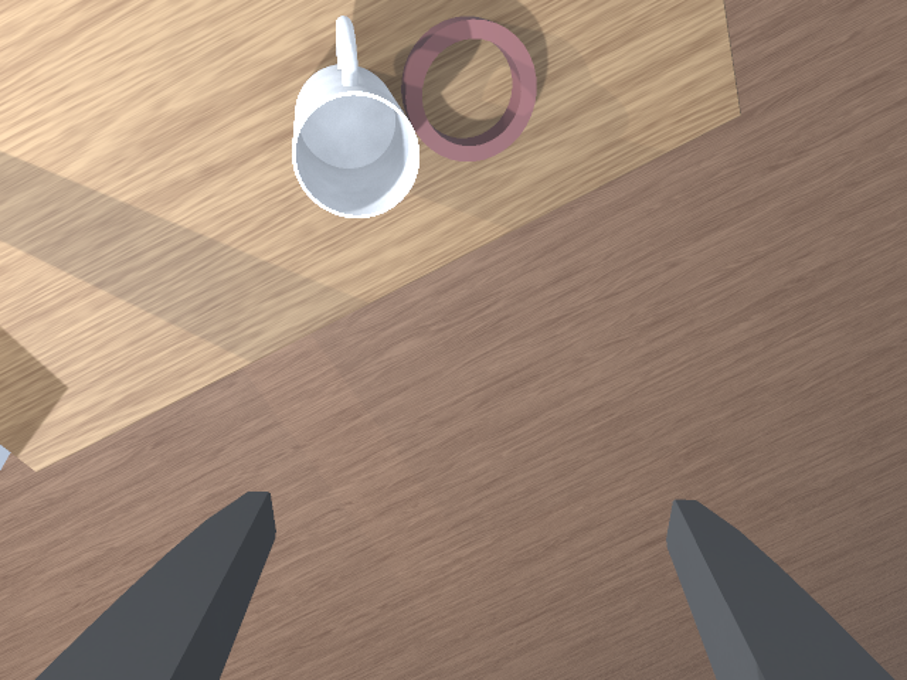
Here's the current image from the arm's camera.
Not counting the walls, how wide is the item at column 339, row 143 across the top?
7.5 cm

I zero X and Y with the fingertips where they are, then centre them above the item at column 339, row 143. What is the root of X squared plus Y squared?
0.5 cm

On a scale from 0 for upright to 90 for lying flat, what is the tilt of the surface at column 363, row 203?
0 deg

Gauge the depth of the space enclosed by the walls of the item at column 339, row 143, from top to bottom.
9.9 cm

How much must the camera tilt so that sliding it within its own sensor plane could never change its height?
35 deg

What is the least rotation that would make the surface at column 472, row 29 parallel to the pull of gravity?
90 deg

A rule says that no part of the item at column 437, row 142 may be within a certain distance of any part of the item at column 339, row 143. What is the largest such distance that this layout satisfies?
0.6 cm

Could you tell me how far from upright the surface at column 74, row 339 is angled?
90 deg

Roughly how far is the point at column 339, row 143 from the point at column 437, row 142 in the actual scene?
7.6 cm

